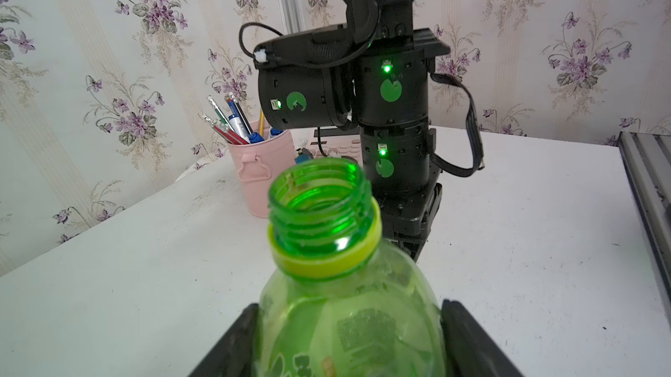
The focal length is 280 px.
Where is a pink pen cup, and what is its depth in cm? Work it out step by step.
Location: (262, 159)
Opposite edges: (239, 179), (294, 161)
Size in pixels = √((294 - 239)² + (179 - 161)²) = 58 px
Real size ≈ 7.9 cm
Distance = focal length · real size / size in pixels = 280 · 7.9 / 58 = 38.1 cm
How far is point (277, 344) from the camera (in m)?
0.074
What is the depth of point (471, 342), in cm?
7.5
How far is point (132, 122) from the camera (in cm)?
51.3
